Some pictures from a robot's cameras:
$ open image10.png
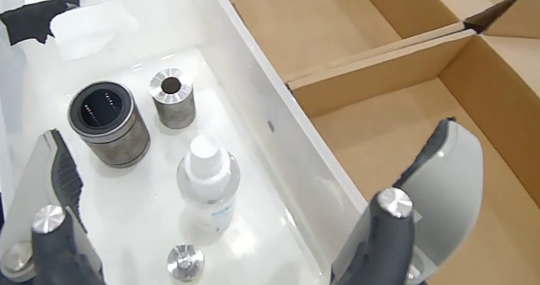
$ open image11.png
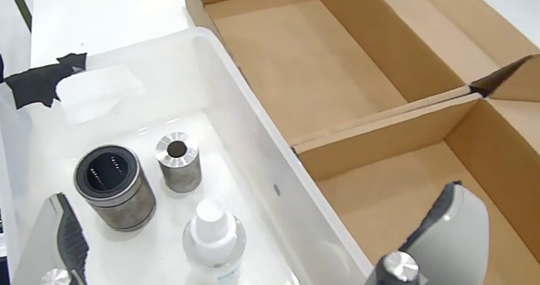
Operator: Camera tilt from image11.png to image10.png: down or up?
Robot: down
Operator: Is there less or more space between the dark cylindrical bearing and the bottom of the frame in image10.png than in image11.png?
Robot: more
